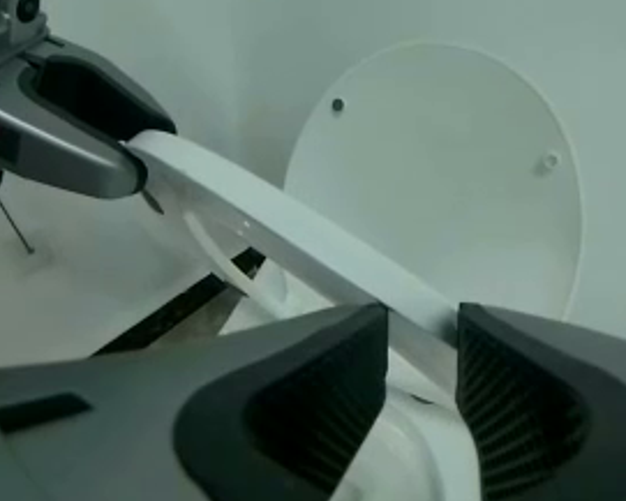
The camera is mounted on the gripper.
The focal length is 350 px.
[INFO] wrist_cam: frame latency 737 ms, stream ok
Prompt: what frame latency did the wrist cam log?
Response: 737 ms

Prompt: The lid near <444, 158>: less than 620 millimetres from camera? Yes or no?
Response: yes

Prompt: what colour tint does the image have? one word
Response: Greenish

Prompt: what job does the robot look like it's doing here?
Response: It seems to be raising or lowering a toilet seat with two grippers.

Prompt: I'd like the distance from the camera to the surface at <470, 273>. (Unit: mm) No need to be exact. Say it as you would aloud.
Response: three hundred sixty-six millimetres

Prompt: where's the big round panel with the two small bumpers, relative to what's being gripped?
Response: It stands upright behind the gripped toilet seat.

